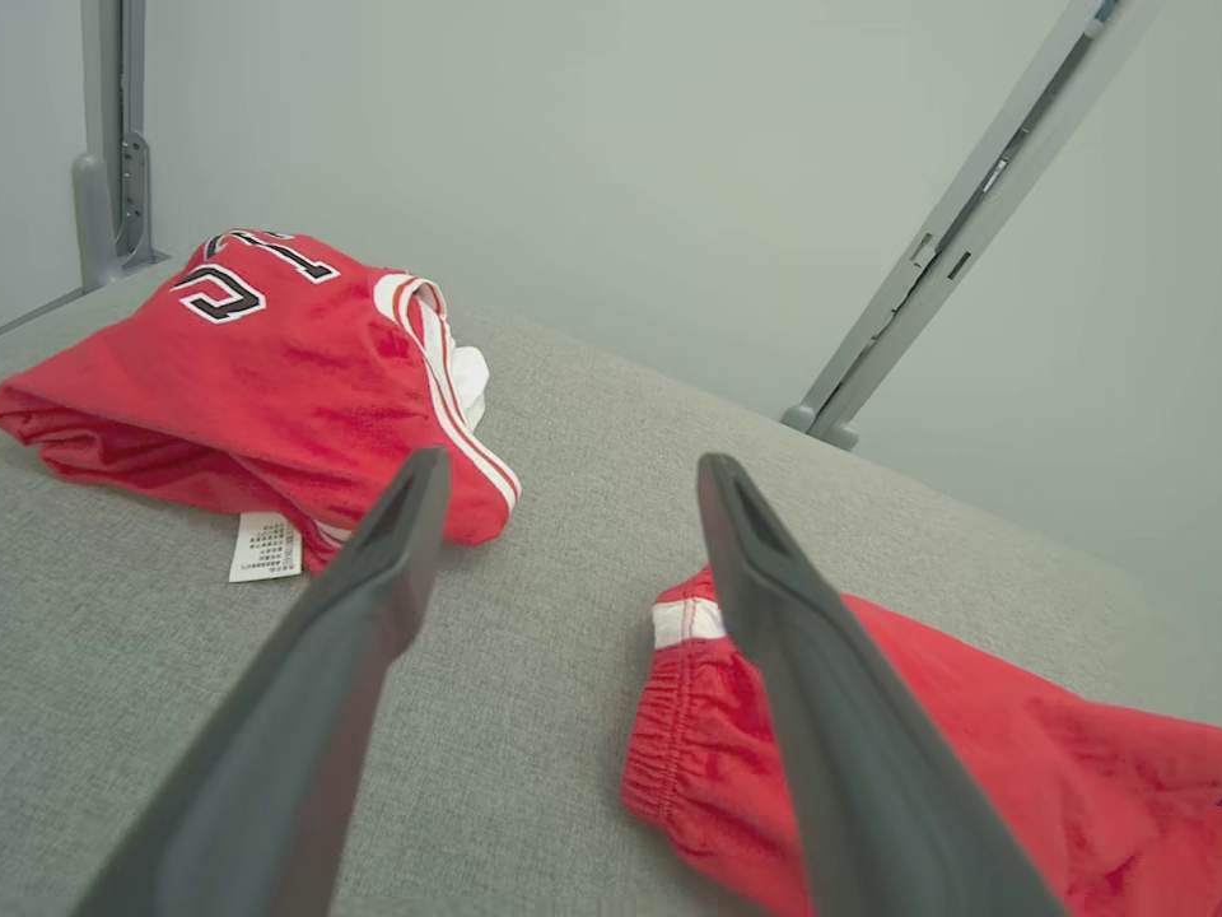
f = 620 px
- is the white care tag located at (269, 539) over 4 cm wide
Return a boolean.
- false
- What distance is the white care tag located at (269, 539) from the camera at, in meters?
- 0.239 m
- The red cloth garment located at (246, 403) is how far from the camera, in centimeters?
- 22.0 cm
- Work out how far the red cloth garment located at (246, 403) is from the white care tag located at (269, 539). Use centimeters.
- 5.5 cm
